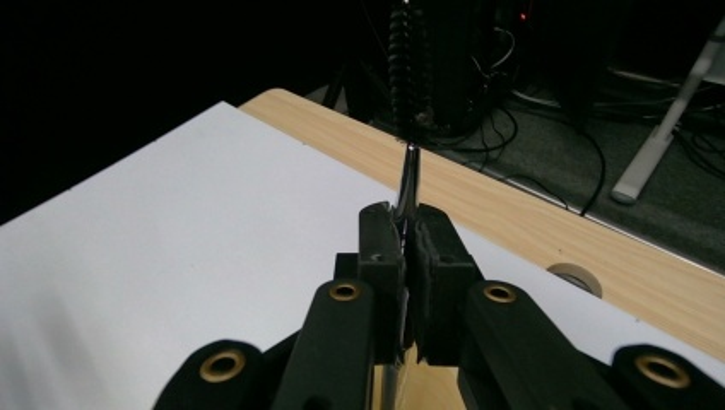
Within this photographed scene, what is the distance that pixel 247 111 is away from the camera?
61.0cm

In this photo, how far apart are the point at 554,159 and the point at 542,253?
1171mm

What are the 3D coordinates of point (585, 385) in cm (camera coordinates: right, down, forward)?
(2.9, 2.3, 4.8)

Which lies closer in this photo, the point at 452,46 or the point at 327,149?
the point at 327,149

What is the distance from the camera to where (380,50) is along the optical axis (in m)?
1.372

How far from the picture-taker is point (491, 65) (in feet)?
4.786

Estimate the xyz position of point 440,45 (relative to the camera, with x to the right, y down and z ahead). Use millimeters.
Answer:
(277, -569, 1317)

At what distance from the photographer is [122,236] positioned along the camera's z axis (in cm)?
42.2

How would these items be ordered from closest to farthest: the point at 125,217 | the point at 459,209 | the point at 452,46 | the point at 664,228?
1. the point at 459,209
2. the point at 125,217
3. the point at 664,228
4. the point at 452,46

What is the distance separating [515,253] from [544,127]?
1.336m

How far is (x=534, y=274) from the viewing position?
1.060 ft

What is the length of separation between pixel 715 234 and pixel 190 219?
54.73 inches

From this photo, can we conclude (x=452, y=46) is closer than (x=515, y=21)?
Yes

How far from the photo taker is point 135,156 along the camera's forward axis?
525mm

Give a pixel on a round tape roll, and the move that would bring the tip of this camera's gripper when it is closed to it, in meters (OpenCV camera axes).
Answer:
(575, 279), offset (0.186, 0.061, 0.226)

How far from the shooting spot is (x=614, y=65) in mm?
1695

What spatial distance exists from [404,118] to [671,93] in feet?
6.281

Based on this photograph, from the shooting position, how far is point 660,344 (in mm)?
271
